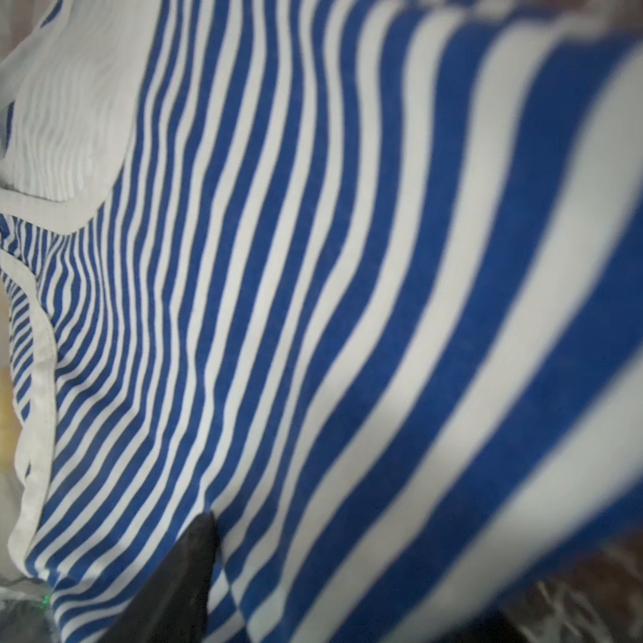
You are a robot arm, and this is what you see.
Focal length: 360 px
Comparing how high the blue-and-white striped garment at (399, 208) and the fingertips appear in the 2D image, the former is higher.
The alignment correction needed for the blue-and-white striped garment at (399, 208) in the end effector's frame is 1.4 centimeters right and 7.8 centimeters up.
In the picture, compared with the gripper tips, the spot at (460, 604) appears lower.
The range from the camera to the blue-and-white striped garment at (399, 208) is 5.5 centimeters.
